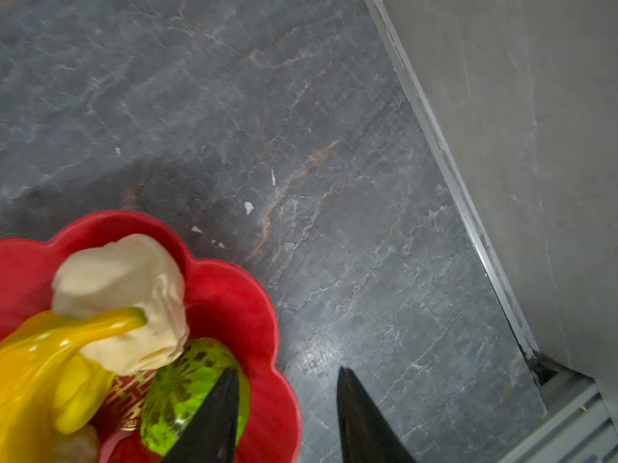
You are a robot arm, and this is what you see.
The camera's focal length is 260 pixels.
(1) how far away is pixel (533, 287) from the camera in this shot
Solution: Roughly 12.4 inches
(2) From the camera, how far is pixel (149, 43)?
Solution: Roughly 8.2 inches
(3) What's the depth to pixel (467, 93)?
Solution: Roughly 11.0 inches
